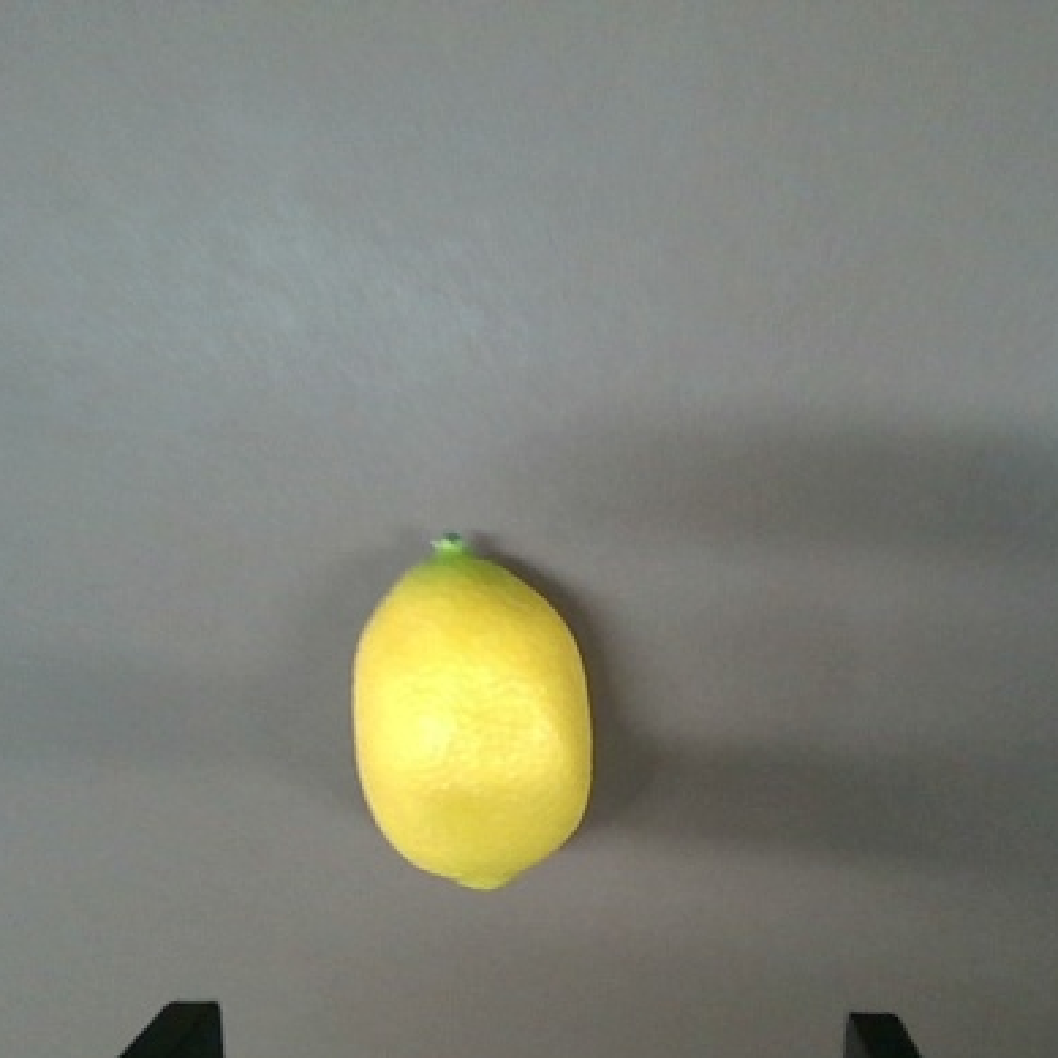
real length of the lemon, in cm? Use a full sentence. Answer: Tip to tip, the lemon measures about 9 cm.
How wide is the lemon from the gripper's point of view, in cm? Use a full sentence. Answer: Measured across, the lemon comes to 6 cm.
